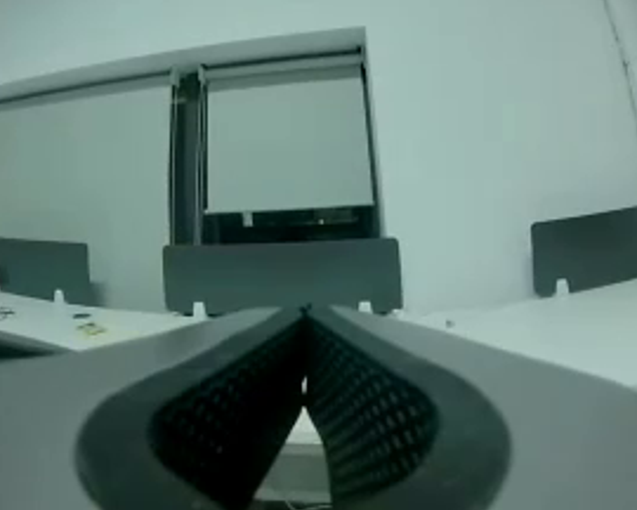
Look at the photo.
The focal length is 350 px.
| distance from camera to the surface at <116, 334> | 101.9 cm |
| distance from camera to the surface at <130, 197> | 142.1 cm |
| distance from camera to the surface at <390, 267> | 113.7 cm |
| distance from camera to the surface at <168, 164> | 139.1 cm |
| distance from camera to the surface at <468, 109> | 114.2 cm |
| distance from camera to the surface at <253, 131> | 138.5 cm |
